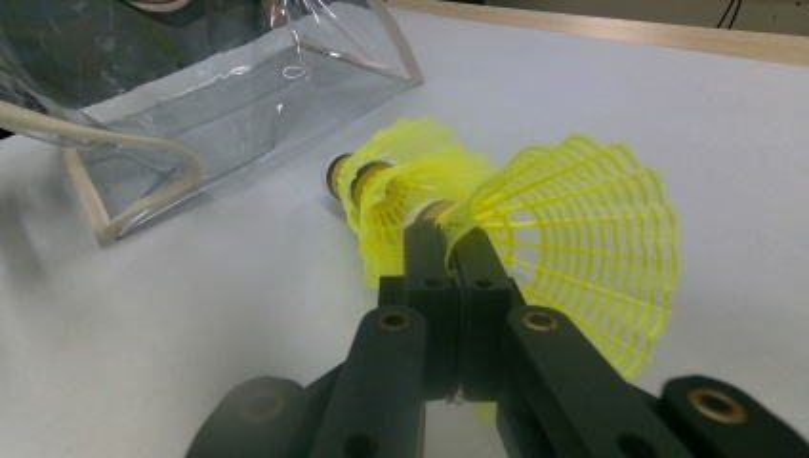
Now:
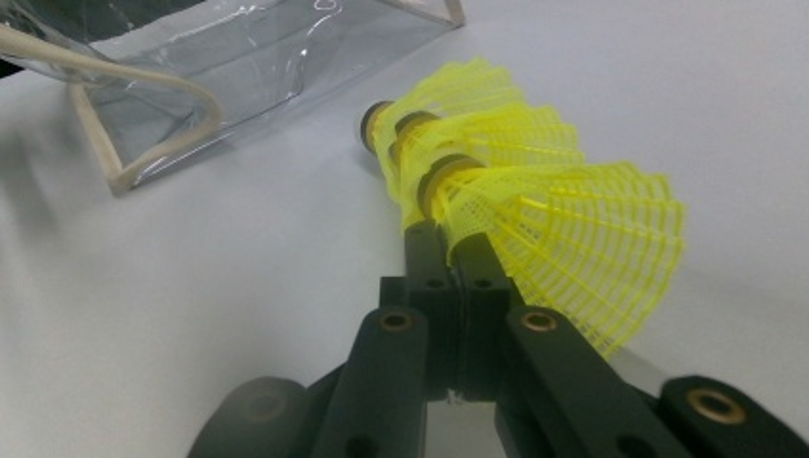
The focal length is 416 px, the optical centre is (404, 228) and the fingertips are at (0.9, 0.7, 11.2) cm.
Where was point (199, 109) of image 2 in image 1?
[181, 165]
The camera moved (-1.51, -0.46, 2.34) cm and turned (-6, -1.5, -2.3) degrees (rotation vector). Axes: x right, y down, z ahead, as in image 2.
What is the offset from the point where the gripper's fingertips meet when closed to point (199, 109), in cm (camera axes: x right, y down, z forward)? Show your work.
Same point in image 1: (181, 165)
Lens distortion: small
Corrected for the turn = (181, 165) rotated by (6, 1.5, 2.3) degrees = (194, 112)
Parallax in x = 194 - 199 = -5 px, too small to triangulate
Estimated depth ≈ 25.1 cm
Right of the camera = (x - centre x) × depth / focal length = (199 - 404) × 25.1 / 416 = -12.4 cm
Down from the camera = (y - centre y) × depth / focal length = (109 - 228) × 25.1 / 416 = -7.2 cm
Offset = (right, down, depth) - fingertips = (-12.4, -7.2, 25.1) - (0.9, 0.7, 11.2) = (-13.3, -7.9, 13.9) cm
If I closed now, would that point be between the fingertips? no
